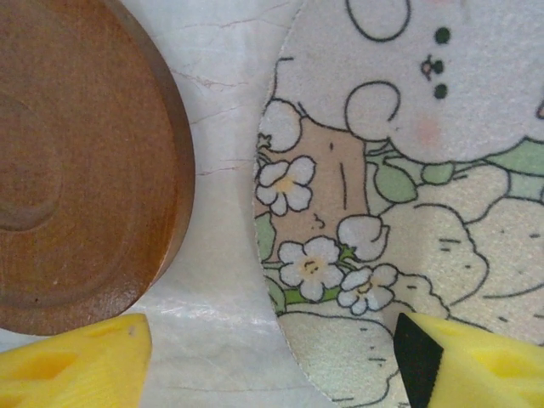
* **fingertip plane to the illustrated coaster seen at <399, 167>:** 0.4 inches
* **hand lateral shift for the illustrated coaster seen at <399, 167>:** 1.2 inches right
